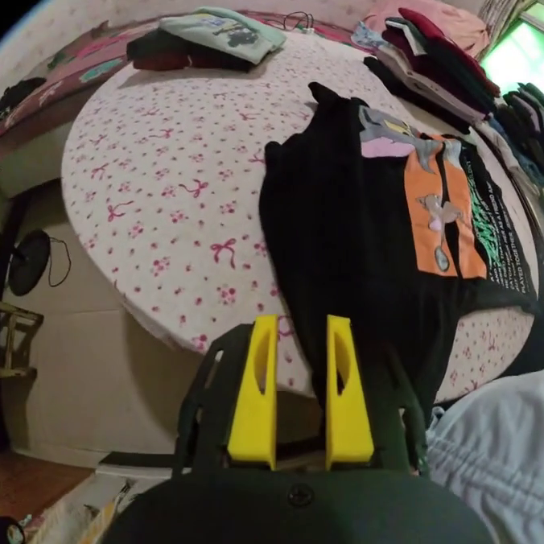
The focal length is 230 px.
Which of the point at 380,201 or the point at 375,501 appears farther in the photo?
the point at 380,201

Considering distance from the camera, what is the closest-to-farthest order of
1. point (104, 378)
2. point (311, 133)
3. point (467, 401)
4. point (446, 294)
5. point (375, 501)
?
1. point (375, 501)
2. point (467, 401)
3. point (446, 294)
4. point (311, 133)
5. point (104, 378)

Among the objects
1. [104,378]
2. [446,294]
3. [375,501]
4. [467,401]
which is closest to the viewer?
[375,501]

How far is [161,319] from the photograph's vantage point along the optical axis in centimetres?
21.5

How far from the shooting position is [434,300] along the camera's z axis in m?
0.255

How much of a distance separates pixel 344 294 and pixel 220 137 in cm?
30.0

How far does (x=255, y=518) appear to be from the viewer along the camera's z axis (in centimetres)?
3.1

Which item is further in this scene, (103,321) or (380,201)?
(103,321)

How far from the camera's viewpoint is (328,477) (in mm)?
39

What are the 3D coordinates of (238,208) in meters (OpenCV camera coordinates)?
(-0.042, -0.079, 0.278)

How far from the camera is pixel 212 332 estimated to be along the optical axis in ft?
0.713

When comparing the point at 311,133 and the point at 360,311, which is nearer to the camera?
the point at 360,311

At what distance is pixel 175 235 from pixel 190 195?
0.192 feet

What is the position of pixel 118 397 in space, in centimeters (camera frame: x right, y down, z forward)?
(-80.7, 57.3, 89.4)

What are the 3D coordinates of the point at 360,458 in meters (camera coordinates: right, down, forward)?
(0.025, 0.055, 0.048)

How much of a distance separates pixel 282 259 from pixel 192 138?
251 mm

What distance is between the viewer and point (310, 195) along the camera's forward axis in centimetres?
28.1

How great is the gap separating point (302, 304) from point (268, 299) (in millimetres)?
37

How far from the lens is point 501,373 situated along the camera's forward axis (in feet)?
0.816

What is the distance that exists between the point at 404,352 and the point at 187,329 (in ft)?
0.812

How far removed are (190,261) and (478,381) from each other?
0.453 m

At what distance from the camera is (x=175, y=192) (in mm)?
276

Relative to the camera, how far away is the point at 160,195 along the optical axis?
0.272 m
